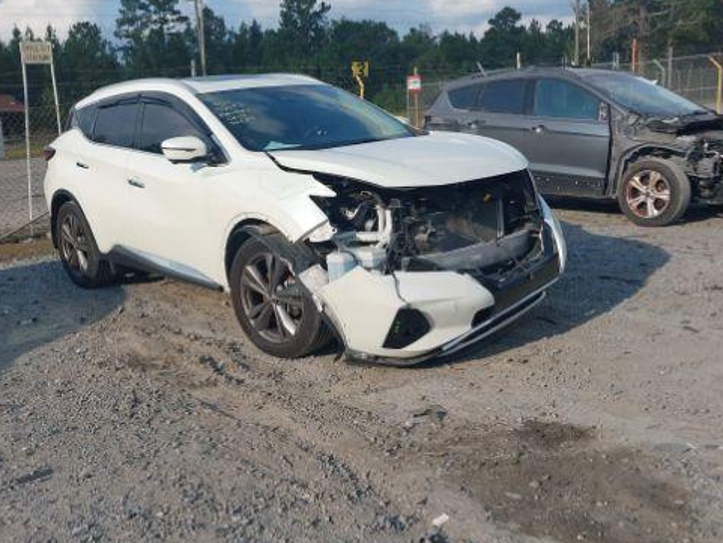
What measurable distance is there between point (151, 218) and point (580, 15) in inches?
1821

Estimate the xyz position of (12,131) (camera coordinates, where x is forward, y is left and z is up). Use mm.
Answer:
(36123, 13352, 5358)

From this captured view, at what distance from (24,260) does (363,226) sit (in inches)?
219

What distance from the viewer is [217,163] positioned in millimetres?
6419

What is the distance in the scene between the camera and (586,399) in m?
5.16

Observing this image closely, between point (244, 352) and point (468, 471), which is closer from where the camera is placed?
point (468, 471)

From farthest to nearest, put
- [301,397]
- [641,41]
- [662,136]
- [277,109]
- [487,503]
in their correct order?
[641,41] > [662,136] > [277,109] > [301,397] > [487,503]

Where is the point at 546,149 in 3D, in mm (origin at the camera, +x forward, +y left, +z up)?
(11116, -2118, 1397)

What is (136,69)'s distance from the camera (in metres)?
42.3

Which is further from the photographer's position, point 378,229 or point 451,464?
point 378,229

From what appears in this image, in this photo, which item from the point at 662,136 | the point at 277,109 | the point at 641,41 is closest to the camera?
the point at 277,109

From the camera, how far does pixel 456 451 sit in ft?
14.9

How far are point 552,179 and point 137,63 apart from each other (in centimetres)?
4442

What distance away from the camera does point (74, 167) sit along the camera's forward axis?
320 inches

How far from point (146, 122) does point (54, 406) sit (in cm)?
273

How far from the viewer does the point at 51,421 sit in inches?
204

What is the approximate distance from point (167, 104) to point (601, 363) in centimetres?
367

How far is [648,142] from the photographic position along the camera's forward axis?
33.7ft

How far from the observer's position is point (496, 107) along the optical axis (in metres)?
11.8

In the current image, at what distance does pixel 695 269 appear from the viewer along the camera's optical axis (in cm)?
812

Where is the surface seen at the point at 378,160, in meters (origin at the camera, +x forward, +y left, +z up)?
(5.87, -0.10, 0.68)

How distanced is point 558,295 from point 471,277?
1.93m

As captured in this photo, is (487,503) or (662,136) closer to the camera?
(487,503)
